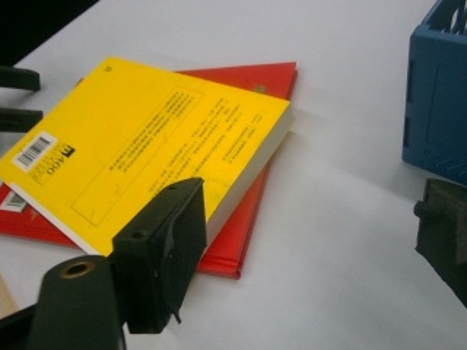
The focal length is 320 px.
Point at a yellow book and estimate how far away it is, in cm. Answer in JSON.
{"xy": [151, 127], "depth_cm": 23.3}
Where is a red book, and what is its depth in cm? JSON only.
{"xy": [9, 216], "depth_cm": 25.0}
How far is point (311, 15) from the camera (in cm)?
30.5
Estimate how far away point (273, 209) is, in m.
0.204
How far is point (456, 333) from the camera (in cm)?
14.4
